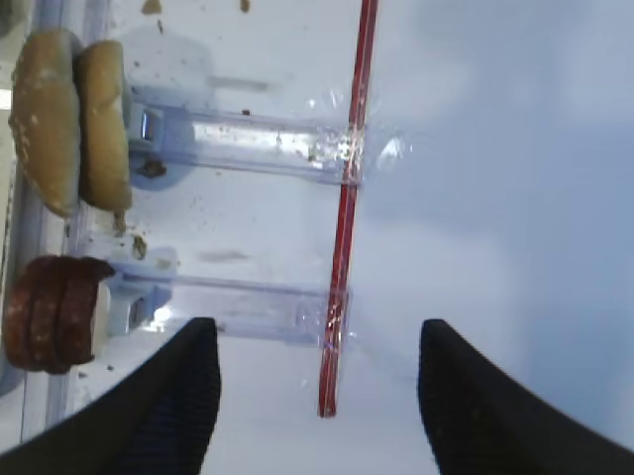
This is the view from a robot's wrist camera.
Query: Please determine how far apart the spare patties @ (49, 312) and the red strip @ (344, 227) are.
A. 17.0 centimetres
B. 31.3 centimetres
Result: A. 17.0 centimetres
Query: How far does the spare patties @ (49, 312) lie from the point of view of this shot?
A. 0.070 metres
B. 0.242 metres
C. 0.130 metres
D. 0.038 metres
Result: B. 0.242 metres
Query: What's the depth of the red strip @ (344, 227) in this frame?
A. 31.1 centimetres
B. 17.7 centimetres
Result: A. 31.1 centimetres
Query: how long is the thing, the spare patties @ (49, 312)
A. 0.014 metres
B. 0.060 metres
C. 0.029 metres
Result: B. 0.060 metres
